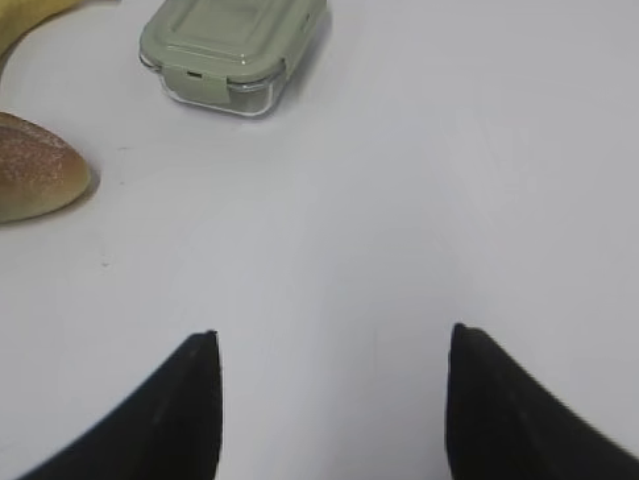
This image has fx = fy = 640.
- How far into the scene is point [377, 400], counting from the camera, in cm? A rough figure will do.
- 35 centimeters
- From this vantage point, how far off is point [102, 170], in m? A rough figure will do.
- 0.45 meters
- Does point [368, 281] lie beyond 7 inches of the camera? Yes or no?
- yes
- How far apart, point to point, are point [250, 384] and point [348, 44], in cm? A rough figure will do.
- 29 centimeters
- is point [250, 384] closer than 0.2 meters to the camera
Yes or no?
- no
